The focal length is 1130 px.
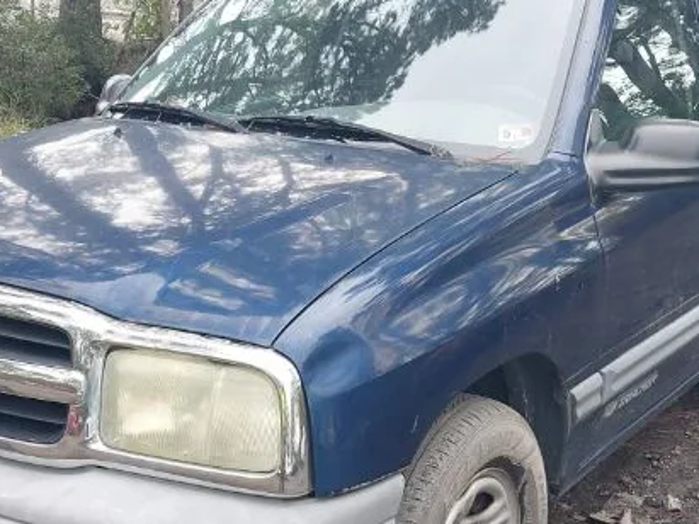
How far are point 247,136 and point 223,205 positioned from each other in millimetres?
610

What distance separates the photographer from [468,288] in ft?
8.85

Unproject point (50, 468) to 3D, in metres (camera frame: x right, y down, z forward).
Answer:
(-0.64, 0.44, 2.40)

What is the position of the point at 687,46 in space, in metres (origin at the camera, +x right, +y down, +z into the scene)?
(1.23, -0.78, 4.15)

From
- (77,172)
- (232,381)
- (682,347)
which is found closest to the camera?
(232,381)

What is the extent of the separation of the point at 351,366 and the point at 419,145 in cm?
106

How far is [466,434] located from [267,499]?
627 mm

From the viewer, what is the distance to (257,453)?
89.7 inches

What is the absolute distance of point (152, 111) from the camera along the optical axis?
12.2 feet

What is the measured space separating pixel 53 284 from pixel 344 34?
5.32ft

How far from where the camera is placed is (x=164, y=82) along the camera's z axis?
4.02 m

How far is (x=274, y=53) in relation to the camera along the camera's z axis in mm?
3814

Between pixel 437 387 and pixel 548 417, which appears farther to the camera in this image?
pixel 548 417

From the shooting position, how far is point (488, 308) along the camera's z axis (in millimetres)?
2742

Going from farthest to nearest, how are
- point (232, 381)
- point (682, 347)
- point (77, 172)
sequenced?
point (682, 347)
point (77, 172)
point (232, 381)

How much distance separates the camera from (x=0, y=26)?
1457cm

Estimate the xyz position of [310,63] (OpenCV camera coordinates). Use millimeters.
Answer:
(-127, -642, 3689)

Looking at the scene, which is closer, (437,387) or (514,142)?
(437,387)

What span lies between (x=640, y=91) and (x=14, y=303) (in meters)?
2.21

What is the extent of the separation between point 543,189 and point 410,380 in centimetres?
84

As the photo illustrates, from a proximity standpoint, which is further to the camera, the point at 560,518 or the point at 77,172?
the point at 560,518

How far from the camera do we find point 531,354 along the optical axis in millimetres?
3010

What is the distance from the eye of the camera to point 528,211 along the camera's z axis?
296 centimetres
